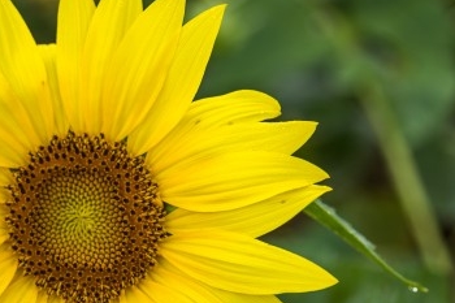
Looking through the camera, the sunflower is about 19 inches away.
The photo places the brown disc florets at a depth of 19 inches.
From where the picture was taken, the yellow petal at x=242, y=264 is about 18 inches away.
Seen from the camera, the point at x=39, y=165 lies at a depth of 19 inches.
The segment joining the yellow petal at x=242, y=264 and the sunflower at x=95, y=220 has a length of 2 inches.
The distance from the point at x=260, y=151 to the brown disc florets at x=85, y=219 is 3 inches.
